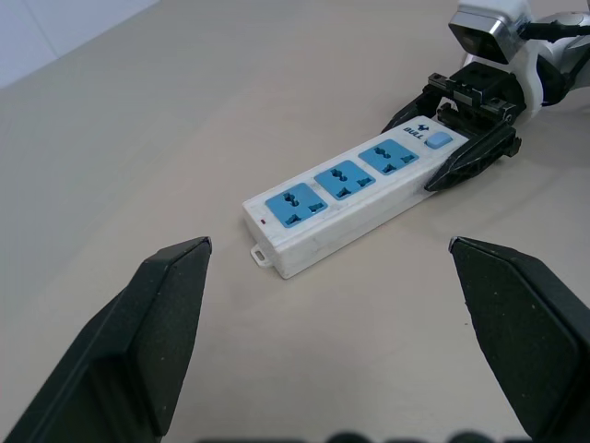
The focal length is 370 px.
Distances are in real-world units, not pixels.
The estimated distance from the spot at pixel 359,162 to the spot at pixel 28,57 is 53.3 cm.
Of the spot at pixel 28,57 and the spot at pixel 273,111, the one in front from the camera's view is the spot at pixel 273,111.
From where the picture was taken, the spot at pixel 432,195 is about 28.3 cm away.
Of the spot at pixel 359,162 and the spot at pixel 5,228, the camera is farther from the spot at pixel 5,228.
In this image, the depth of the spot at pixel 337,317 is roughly 22.0 cm.
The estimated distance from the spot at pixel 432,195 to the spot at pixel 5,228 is 36.7 cm.
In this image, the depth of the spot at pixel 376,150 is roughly 27.9 cm.
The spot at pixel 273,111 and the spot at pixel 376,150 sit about 15.8 cm from each other.
